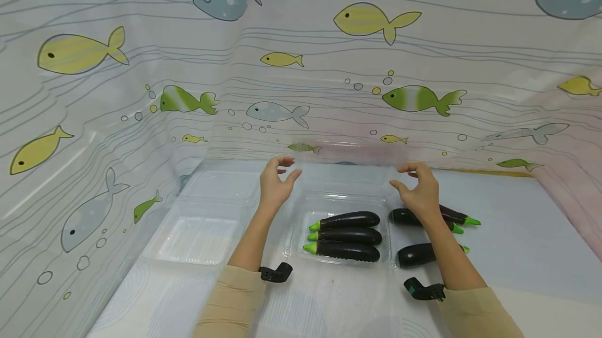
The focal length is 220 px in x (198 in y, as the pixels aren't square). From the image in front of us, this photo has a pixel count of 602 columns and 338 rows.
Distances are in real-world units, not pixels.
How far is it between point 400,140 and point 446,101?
13.9cm

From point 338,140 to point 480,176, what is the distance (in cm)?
43.2

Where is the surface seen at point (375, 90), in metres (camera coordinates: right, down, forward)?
(0.158, -0.197, 0.496)

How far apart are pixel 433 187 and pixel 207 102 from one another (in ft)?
1.690

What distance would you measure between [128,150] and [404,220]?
0.621m

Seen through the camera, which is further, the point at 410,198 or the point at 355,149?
the point at 355,149

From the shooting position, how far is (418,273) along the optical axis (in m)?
0.451

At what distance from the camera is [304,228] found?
541 millimetres

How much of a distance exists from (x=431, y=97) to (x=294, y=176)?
36.3cm

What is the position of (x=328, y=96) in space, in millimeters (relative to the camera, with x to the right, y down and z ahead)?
(55, -192, 521)

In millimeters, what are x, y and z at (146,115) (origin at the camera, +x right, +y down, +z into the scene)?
(-328, -123, 454)

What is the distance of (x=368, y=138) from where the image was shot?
0.598 meters

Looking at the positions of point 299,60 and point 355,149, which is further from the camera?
point 355,149

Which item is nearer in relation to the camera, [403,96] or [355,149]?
[403,96]

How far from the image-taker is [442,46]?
0.422 m

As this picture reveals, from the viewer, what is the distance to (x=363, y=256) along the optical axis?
47.2cm

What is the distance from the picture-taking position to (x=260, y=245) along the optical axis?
403 millimetres

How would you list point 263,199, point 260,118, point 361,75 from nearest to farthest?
point 263,199, point 361,75, point 260,118

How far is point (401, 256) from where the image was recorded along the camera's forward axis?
1.515ft

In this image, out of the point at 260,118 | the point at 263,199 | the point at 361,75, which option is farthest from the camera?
the point at 260,118

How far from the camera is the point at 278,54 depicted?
46.0 cm

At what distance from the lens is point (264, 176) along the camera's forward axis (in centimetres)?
44.0

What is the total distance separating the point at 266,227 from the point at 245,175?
0.296m
